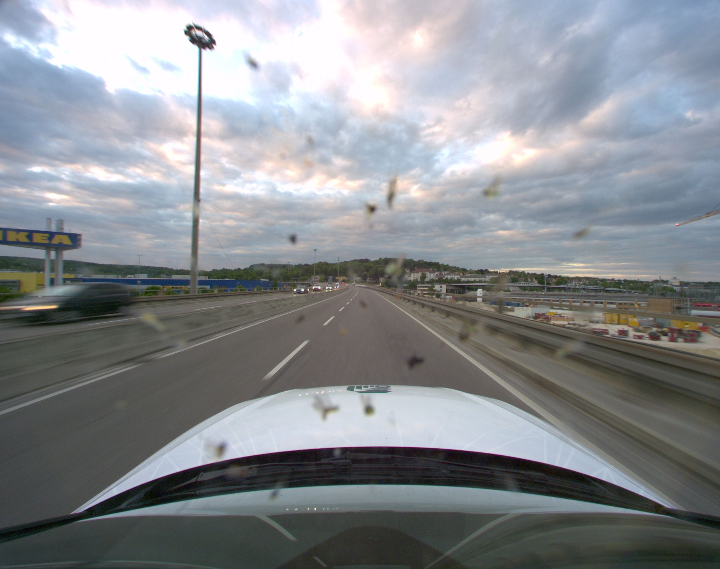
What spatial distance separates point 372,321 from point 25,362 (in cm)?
901

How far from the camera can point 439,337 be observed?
24.7 feet

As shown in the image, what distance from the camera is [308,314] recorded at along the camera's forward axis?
564 inches

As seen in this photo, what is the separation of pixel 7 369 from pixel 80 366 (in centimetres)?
83

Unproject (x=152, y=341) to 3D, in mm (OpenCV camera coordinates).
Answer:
(-5567, 1512, 7047)

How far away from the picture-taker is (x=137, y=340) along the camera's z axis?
6.74 meters

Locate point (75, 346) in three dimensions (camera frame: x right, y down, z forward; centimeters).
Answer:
(-573, 123, 533)

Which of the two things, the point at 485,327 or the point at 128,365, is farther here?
the point at 485,327

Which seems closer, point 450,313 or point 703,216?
point 450,313

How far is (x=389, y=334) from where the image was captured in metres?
8.06

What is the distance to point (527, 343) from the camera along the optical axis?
5376 mm

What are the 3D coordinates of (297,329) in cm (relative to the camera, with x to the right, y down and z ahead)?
(-233, 160, 936)

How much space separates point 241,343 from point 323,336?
2.20 m

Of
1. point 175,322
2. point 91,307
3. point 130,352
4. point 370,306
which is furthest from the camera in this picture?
point 370,306

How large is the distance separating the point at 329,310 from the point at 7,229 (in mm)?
78177

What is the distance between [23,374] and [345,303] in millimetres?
18429

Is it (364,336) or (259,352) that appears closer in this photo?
(259,352)

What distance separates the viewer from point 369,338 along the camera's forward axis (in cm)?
765

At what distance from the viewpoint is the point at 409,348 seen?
6436 millimetres

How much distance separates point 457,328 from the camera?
7935 millimetres

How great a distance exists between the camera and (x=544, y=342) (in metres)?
4.71

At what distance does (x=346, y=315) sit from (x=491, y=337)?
809 centimetres

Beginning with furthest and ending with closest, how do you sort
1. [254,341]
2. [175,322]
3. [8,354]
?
[175,322], [254,341], [8,354]
